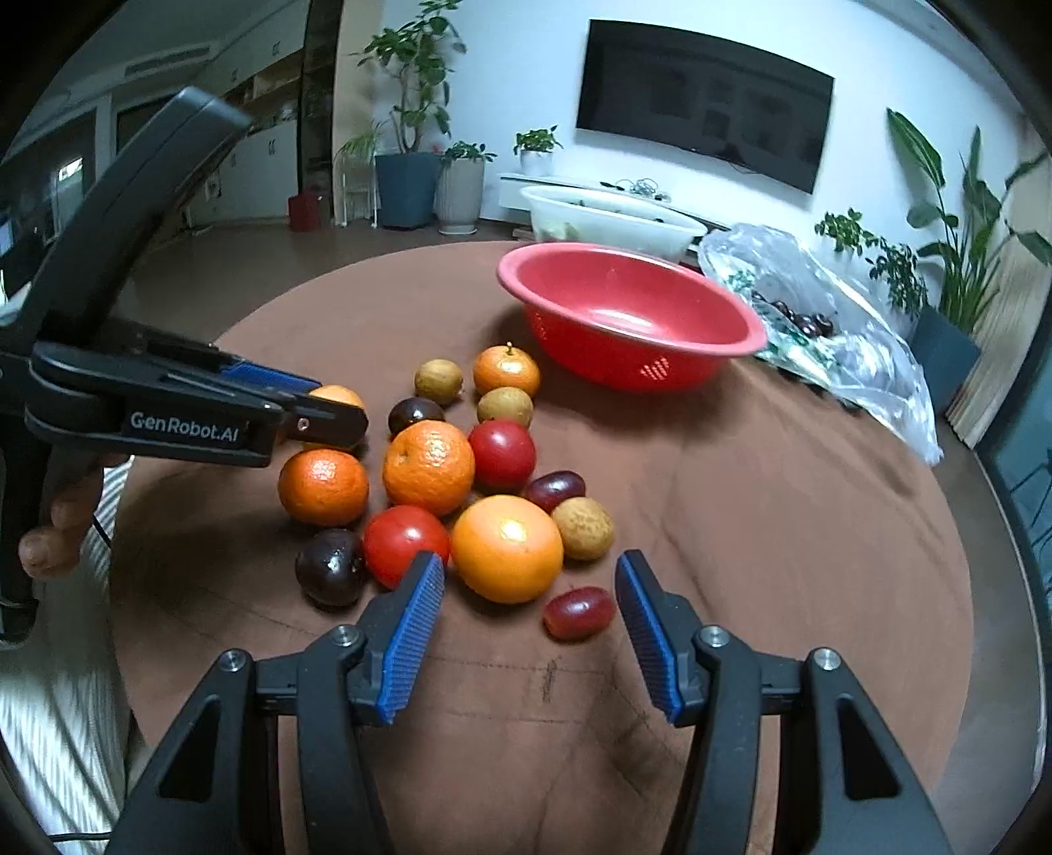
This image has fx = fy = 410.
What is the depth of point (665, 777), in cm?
9.1
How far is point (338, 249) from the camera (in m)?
1.98
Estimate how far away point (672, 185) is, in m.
1.75
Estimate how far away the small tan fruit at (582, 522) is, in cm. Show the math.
Actual span: about 2.5 cm
Endpoints: (574, 498), (596, 558)
Apparent span = sqrt((596 - 574)^2 + (558 - 498)^2) = 64 px
Distance from the camera = focal length * actual span / apparent span = 410 * 2.5 / 64 = 16.0 cm
